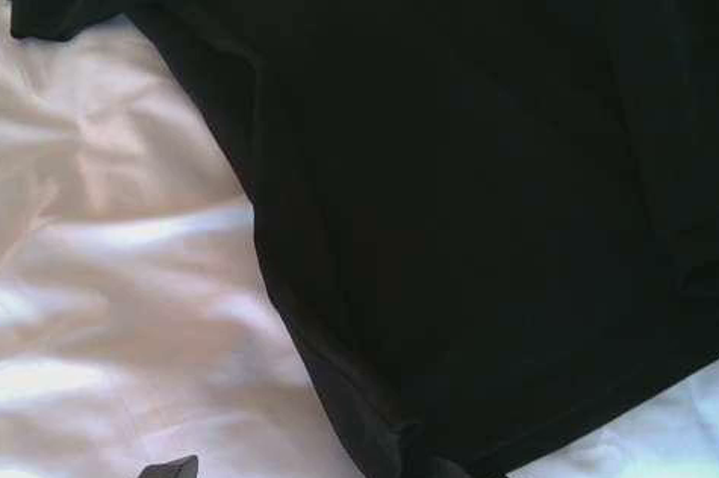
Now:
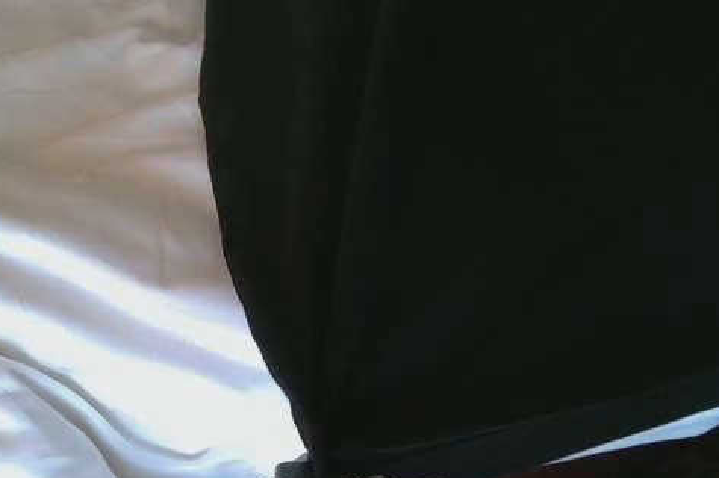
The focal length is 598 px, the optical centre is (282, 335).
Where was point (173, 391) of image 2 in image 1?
out of view
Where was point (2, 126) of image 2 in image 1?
out of view
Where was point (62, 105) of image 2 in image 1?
out of view
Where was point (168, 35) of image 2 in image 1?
out of view
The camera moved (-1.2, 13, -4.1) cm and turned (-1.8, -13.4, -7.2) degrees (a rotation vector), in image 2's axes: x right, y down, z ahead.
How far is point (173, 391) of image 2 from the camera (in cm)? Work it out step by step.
In image 1: out of view, so can't triangulate
Depth by eye ≈ 26.0 cm
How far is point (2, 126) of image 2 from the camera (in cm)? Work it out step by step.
In image 1: out of view, so can't triangulate
Depth by eye ≈ 37.1 cm
